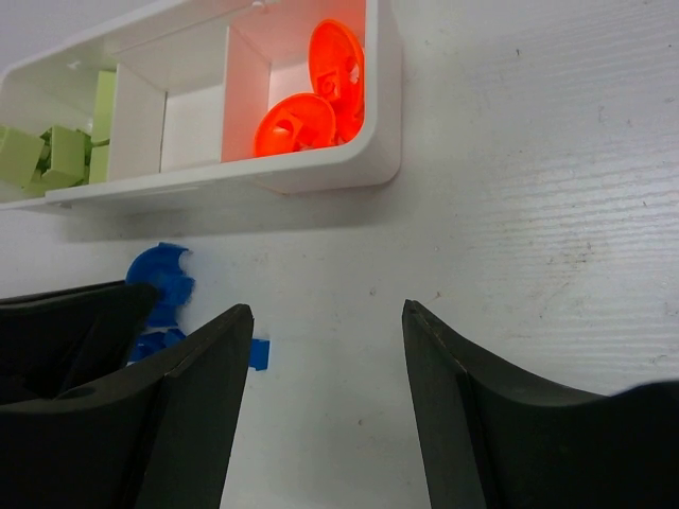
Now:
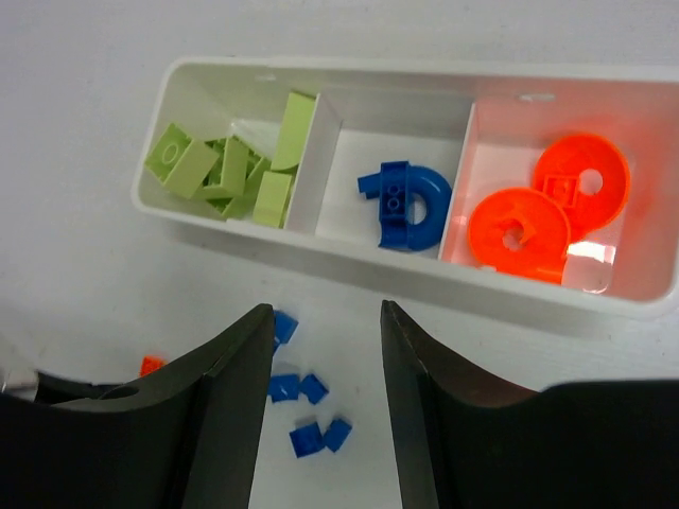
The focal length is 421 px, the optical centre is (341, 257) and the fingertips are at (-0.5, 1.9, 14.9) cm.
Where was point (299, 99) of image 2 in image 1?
[107, 74]
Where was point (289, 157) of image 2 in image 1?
[105, 128]
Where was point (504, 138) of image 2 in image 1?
[287, 58]
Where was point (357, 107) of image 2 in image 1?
[161, 70]
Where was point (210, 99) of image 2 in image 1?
[58, 103]
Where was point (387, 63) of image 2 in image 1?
[143, 11]
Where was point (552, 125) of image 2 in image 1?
[305, 27]
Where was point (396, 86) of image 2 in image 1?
[164, 32]
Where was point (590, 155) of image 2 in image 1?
[340, 43]
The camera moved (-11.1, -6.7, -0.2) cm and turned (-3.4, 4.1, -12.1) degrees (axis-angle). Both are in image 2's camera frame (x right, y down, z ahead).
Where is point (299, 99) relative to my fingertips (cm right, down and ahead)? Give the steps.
Same point in image 1: (107, 74)
Lens distortion: small
With the camera's turn undone = (107, 74) rotated by (3.4, -4.1, 12.1) degrees = (108, -17)
Shift in x = 108 − 299 = -191 px
Pixels from centre = 108 − 341 = -233 px
Depth = (focal length × move right − pixels from centre × move ahead) ÷ shift = (421 × (-11.1) − (-233) × (-0.2)) ÷ (-191) = (-4673.1 − 46.6) ÷ (-191) = -4719.7 ÷ (-191) = 24.7 cm
Right of the camera = (x − centre x) × depth ÷ focal length = (299 − 341) × 24.7 ÷ 421 = -2.5 cm
Down from the camera = (y − centre y) × depth ÷ focal length = (99 − 257) × 24.7 ÷ 421 = -9.3 cm
From the fingertips = (right, down, depth) − fingertips = (-2.5, -9.3, 24.7) − (-0.5, 1.9, 14.9) = (-2.0, -11.2, 9.8) cm
Between the fingers? no
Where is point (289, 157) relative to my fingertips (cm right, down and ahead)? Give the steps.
Same point in image 1: (105, 128)
Lens distortion: small
With the camera's turn undone = (105, 128) rotated by (3.4, -4.1, 12.1) degrees = (95, 41)
Shift in x = 95 − 289 = -194 px
Pixels from centre = 95 − 341 = -246 px
Depth = (focal length × move right − pixels from centre × move ahead) ÷ shift = (421 × (-11.1) − (-246) × (-0.2)) ÷ (-194) = (-4673.1 − 49.2) ÷ (-194) = -4722.3 ÷ (-194) = 24.3 cm
Right of the camera = (x − centre x) × depth ÷ focal length = (289 − 341) × 24.3 ÷ 421 = -3.0 cm
Down from the camera = (y − centre y) × depth ÷ focal length = (157 − 257) × 24.3 ÷ 421 = -5.8 cm
From the fingertips = (right, down, depth) − fingertips = (-3.0, -5.8, 24.3) − (-0.5, 1.9, 14.9) = (-2.5, -7.7, 9.4) cm
Between the fingers? no
